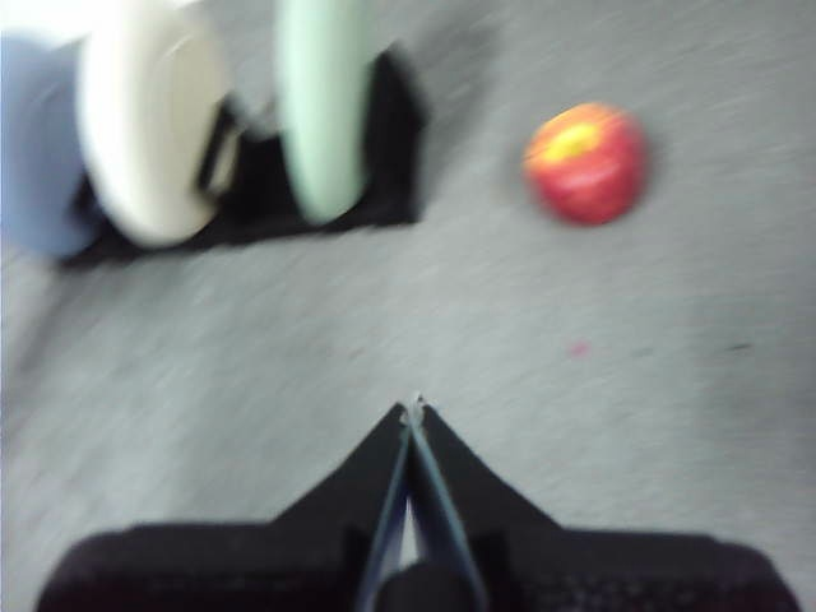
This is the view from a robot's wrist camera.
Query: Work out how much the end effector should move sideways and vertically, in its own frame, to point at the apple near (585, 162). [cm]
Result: Right: 10.4 centimeters / up: 2.5 centimeters.
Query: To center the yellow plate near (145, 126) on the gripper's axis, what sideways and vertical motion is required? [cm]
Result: Left: 18.3 centimeters / up: 4.3 centimeters.
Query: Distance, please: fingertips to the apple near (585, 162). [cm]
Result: Approximately 26.9 centimeters.
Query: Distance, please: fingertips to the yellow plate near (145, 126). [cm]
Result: Approximately 34.8 centimeters.
